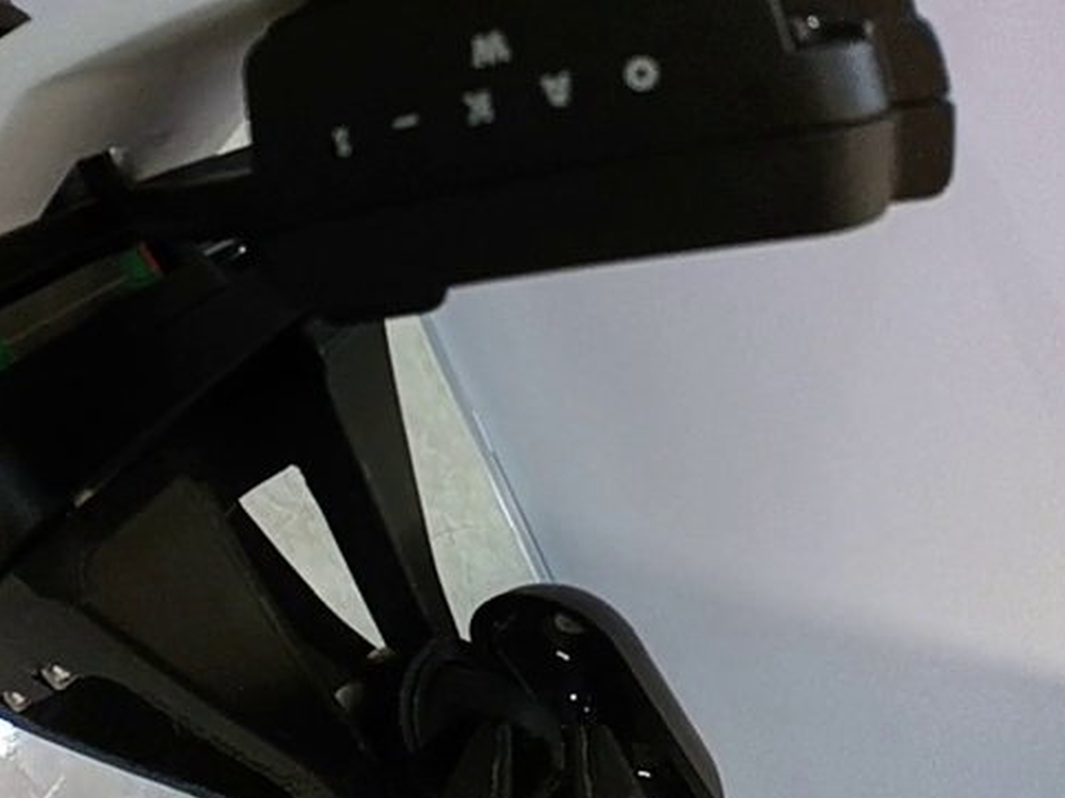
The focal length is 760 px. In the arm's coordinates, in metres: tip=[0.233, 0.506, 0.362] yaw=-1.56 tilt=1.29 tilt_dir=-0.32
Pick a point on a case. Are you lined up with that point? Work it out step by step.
Case: pixel (635, 715)
Where the gripper would land if lowered vertically: (5, 792)
Gap right in the picture ≈ 0.015 m
Gap up in the picture ≈ 0.008 m
Picture right, in the arm's axes = (cos(yaw), sin(yaw)) = (cos(-1.56), sin(-1.56)) = (0.011, -1.000)
Picture up, in the arm's axes = (-sin(yaw), cos(yaw)) = (1.000, 0.011)
Move = gap right × picture right + gap up × picture up = 0.015 × (0.011, -1.000) + 0.008 × (1.000, 0.011) = (0.008, -0.015) m
Goal = tip + move = (0.233, 0.506) + (0.008, -0.015) = (0.241, 0.491) m
Distance to move = √(0.008² + (-0.015)²) = 0.017 m
Lined up (within 0.02 m)? 0.017 < 0.02, so yes
